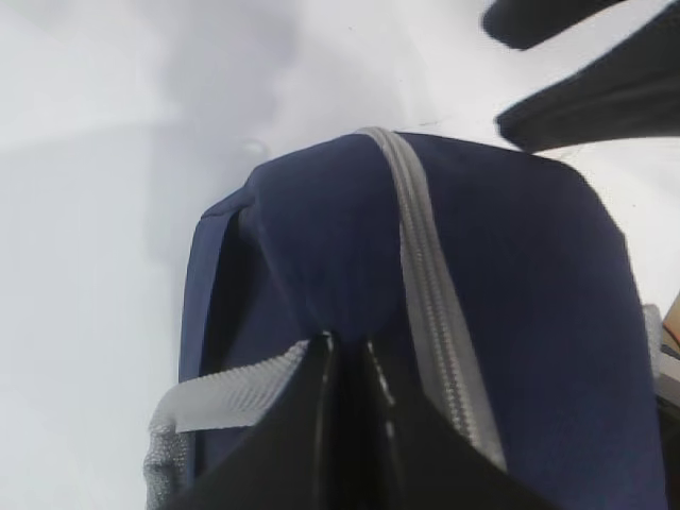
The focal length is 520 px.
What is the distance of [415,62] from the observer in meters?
0.365

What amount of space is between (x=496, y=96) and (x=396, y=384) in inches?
12.51

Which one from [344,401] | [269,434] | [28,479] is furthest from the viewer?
[28,479]

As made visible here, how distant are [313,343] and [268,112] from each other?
265mm

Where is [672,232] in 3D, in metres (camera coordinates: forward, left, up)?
(0.368, -0.232, 0.004)

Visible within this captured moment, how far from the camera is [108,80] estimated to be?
1.140 feet

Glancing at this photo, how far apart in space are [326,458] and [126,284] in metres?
0.291

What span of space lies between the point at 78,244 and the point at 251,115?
5.44 inches

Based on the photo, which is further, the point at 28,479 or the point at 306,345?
the point at 28,479

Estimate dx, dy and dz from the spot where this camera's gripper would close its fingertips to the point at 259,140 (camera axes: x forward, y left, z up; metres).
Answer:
(0.228, 0.056, 0.096)

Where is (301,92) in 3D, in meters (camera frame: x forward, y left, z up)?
(0.354, 0.026, 0.098)

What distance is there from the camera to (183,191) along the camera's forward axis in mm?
341

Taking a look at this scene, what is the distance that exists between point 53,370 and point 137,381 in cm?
5.2

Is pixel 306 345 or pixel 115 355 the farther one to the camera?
pixel 115 355

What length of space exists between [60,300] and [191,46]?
0.185 metres

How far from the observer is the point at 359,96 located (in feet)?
1.171

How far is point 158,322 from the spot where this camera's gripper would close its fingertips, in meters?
0.240

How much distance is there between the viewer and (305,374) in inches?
3.82

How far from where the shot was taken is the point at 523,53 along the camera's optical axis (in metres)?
0.373

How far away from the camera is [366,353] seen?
107 millimetres

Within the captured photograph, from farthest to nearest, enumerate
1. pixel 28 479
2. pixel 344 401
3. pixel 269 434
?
pixel 28 479 > pixel 344 401 > pixel 269 434

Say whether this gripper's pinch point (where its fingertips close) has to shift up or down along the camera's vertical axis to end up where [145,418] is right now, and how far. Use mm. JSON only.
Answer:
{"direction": "down", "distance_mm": 79}

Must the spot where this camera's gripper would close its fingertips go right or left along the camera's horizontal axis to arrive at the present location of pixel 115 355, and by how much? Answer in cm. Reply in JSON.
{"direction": "left", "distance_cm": 14.2}

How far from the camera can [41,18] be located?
0.348 m

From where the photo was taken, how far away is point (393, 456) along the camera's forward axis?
2.86 inches

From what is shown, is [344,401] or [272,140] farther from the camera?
[272,140]

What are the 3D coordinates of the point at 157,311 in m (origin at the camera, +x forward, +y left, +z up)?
(0.330, 0.115, -0.047)
